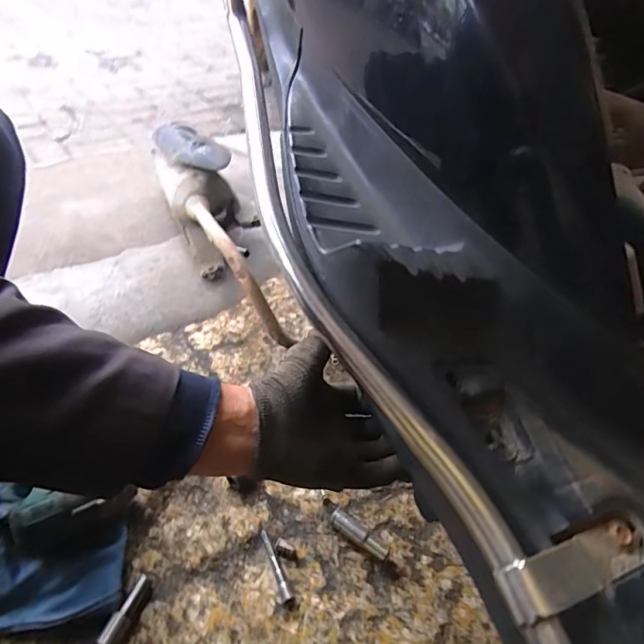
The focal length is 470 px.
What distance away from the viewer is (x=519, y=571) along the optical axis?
0.752 ft

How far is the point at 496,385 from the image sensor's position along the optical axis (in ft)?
0.95

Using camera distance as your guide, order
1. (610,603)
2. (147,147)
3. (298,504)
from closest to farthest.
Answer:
(610,603) → (298,504) → (147,147)

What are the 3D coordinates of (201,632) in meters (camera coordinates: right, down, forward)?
(-0.125, 0.322, 0.485)

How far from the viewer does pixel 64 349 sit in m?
0.27

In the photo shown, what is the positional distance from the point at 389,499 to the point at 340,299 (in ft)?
1.33

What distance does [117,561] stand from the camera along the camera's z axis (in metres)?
0.51

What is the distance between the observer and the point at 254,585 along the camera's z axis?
1.709 feet

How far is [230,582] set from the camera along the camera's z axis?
20.58 inches

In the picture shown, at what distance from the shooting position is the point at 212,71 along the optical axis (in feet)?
6.94

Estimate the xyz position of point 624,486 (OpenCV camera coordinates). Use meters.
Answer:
(0.179, 0.097, 0.277)

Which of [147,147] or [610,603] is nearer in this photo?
[610,603]

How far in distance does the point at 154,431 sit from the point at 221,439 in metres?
0.05

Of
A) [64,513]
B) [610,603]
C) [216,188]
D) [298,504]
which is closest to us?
[610,603]

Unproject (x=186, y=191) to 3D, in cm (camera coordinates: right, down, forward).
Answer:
(-25.2, -24.3, 87.0)

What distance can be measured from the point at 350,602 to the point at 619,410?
14.98 inches

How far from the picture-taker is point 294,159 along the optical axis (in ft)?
1.10

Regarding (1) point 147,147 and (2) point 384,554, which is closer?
(2) point 384,554

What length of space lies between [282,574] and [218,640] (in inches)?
3.48

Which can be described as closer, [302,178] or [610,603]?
[610,603]

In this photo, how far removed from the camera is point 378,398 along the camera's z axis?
0.885 ft

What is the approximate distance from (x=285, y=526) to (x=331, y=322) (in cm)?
38.4

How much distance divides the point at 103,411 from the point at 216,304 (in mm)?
574
